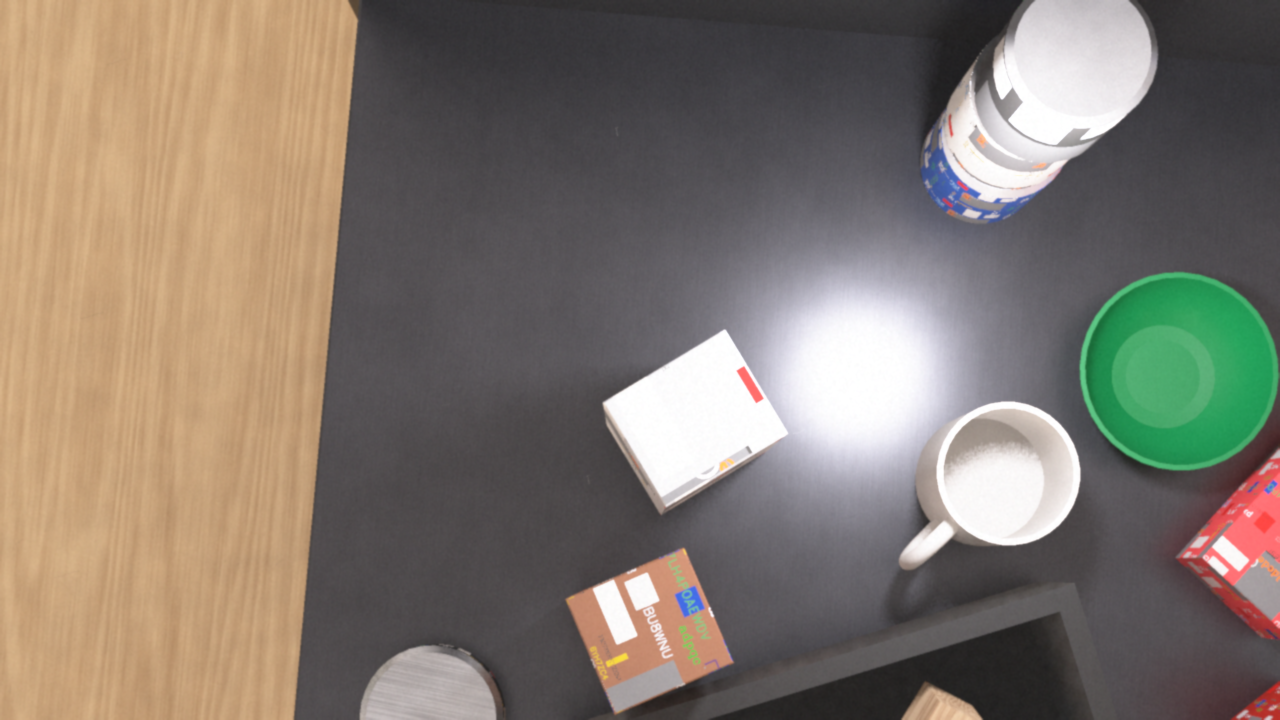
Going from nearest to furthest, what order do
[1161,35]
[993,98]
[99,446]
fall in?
[993,98], [1161,35], [99,446]

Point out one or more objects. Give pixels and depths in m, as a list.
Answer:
- box (649, 630): 1.252 m
- can (1064, 75): 1.143 m

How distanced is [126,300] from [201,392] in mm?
119

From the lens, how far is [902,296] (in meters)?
1.47

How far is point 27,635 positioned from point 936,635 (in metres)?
1.28

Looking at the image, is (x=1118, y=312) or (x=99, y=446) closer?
(x=1118, y=312)

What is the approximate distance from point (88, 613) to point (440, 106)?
1.05m

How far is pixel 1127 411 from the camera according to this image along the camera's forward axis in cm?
145.5

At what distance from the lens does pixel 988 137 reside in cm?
125.7

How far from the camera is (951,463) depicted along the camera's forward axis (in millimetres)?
1453

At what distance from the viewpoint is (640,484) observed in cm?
145.6

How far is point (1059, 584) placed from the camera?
1.36 meters

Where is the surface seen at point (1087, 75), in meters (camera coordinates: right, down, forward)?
(0.215, -0.137, 1.143)

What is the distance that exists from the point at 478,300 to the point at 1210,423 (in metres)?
0.45

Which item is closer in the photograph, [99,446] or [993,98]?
[993,98]

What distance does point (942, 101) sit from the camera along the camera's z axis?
147.7cm

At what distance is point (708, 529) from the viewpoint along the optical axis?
4.768 ft

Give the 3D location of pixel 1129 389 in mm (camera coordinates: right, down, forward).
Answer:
(299, 18, 1458)
